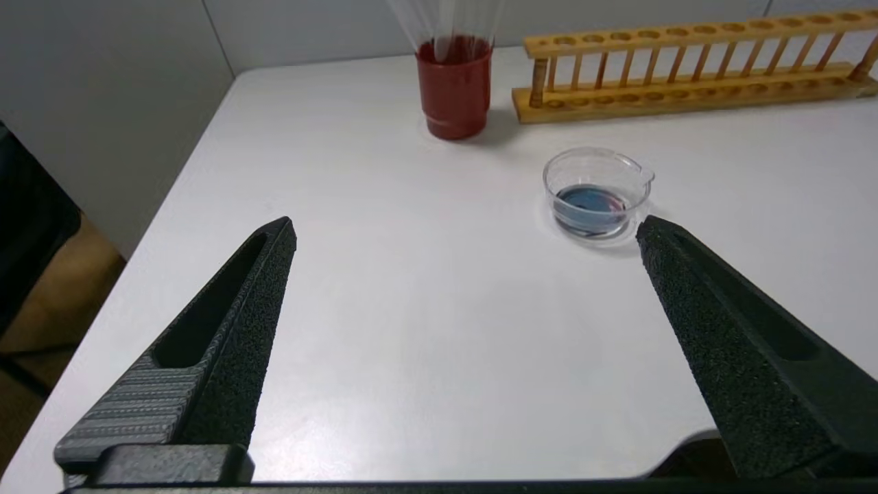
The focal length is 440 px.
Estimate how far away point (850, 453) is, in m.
0.06
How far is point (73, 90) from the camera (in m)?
0.72
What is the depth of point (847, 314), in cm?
31.1
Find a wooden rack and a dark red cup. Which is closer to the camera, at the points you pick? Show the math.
Wooden rack: pixel (672, 93), depth ≈ 50.7 cm
Dark red cup: pixel (455, 77), depth ≈ 44.2 cm
Compare the depths: 44.2 < 50.7
Closer: dark red cup
